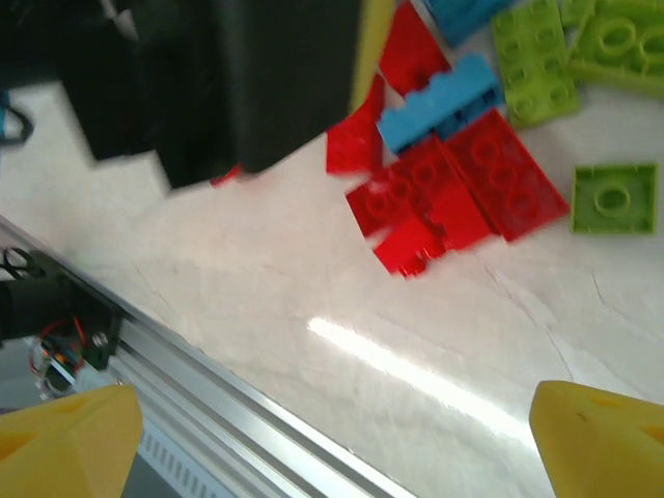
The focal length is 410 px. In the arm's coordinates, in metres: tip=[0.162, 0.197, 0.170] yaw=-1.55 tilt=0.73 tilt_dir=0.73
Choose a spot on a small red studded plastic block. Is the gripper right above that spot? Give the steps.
Small red studded plastic block: pixel (513, 191)
Spot straight below the gripper: (474, 328)
Offset right in the image ≈ 0.025 m
Offset up in the image ≈ 0.071 m
Image right, in the arm's axes = (cos(yaw), sin(yaw)) = (cos(-1.55), sin(-1.55)) = (0.021, -1.000)
Image up, in the arm's axes = (-sin(yaw), cos(yaw)) = (1.000, 0.021)
Move = offset right × image right + offset up × image up = 0.025 × (0.021, -1.000) + 0.071 × (1.000, 0.021) = (0.072, -0.024) m
New position = tip + move = (0.162, 0.197) + (0.072, -0.024) = (0.234, 0.173) m
Length of the move = √(0.072² + (-0.024)²) = 0.076 m
Lined up (within 0.02 m)? 0.076 ≥ 0.02, so no
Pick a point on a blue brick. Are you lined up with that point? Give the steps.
Blue brick: pixel (458, 95)
Spot straight below the gripper: (474, 328)
Offset right in the image ≈ 0.003 m
Offset up in the image ≈ 0.122 m
Image right, in the arm's axes = (cos(yaw), sin(yaw)) = (cos(-1.55), sin(-1.55)) = (0.021, -1.000)
Image up, in the arm's axes = (-sin(yaw), cos(yaw)) = (1.000, 0.021)
Move = offset right × image right + offset up × image up = 0.003 × (0.021, -1.000) + 0.122 × (1.000, 0.021) = (0.122, 0.000) m
New position = tip + move = (0.162, 0.197) + (0.122, 0.000) = (0.284, 0.197) m
Length of the move = √(0.122² + 0.000²) = 0.122 m
Lined up (within 0.02 m)? 0.122 ≥ 0.02, so no
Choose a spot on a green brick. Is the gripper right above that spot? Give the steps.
Green brick: pixel (614, 197)
Spot straight below the gripper: (474, 328)
Offset right in the image ≈ 0.067 m
Offset up in the image ≈ 0.065 m
Image right, in the arm's axes = (cos(yaw), sin(yaw)) = (cos(-1.55), sin(-1.55)) = (0.021, -1.000)
Image up, in the arm's axes = (-sin(yaw), cos(yaw)) = (1.000, 0.021)
Move = offset right × image right + offset up × image up = 0.067 × (0.021, -1.000) + 0.065 × (1.000, 0.021) = (0.066, -0.066) m
New position = tip + move = (0.162, 0.197) + (0.066, -0.066) = (0.228, 0.131) m
Length of the move = √(0.066² + (-0.066)²) = 0.093 m
Lined up (within 0.02 m)? 0.093 ≥ 0.02, so no
